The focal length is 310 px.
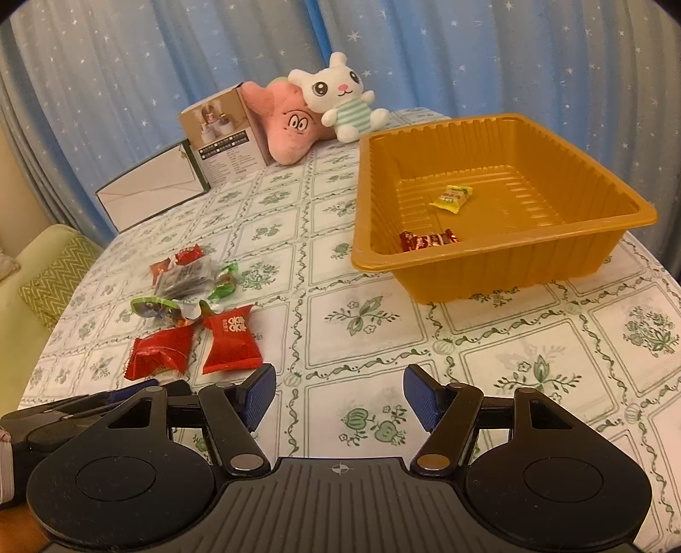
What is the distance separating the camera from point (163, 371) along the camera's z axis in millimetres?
249

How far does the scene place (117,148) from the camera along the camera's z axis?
0.896m

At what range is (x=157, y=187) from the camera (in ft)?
1.885

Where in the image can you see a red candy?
(428,240)

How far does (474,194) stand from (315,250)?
18.2 cm

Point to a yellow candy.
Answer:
(451, 198)

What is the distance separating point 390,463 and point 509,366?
0.145 metres

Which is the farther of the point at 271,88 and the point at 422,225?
the point at 271,88

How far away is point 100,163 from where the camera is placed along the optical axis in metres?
0.961

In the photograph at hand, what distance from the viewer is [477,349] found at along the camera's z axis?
0.607 feet

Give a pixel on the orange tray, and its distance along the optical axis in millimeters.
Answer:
(570, 251), 165 millimeters

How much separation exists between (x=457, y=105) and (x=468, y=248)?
750 mm

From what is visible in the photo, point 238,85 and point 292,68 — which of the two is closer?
point 238,85

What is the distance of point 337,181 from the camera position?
419 millimetres

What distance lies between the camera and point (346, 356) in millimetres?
212

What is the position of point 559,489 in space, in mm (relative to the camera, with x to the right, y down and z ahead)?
(42, 37, 41)

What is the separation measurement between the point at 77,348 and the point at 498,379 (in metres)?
0.494

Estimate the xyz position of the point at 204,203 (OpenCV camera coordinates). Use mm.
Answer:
(-254, -171, 545)

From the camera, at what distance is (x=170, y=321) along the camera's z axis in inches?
11.10

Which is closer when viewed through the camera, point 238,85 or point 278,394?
point 278,394
